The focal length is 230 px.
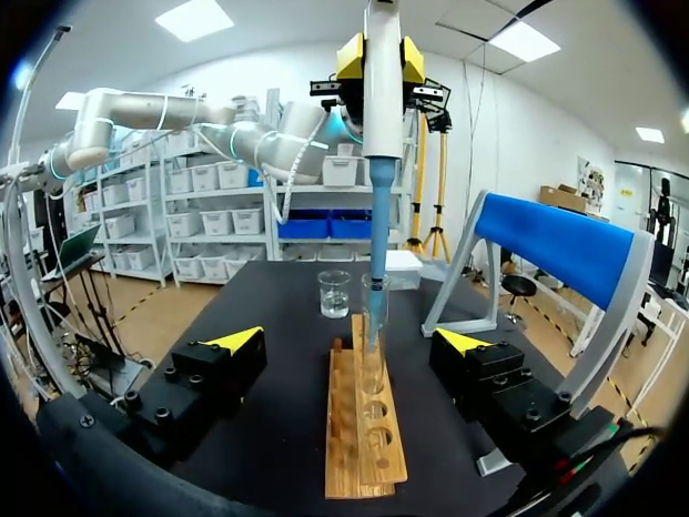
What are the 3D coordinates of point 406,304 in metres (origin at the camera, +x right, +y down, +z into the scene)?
(0.142, 0.106, 0.518)

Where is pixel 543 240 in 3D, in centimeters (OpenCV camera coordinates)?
(21.3, -1.7, 18.4)

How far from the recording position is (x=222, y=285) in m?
2.16

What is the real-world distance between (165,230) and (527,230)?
258.1 cm

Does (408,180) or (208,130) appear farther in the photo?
(408,180)

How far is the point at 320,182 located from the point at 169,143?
157.3 cm

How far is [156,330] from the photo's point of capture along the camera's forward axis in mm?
1364

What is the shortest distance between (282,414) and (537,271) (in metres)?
2.98

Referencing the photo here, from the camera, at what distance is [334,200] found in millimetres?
2351

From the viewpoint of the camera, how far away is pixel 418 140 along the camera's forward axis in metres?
1.63

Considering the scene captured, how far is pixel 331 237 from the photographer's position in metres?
1.87

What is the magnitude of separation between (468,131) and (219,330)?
2804 mm

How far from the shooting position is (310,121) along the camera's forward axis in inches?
13.17

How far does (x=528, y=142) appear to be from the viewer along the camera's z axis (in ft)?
6.83

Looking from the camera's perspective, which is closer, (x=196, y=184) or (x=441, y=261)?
(x=441, y=261)

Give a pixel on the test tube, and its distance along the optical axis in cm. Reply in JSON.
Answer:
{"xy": [375, 335], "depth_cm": 17.3}

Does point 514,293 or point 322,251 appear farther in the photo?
point 322,251

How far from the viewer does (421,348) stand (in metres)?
0.37
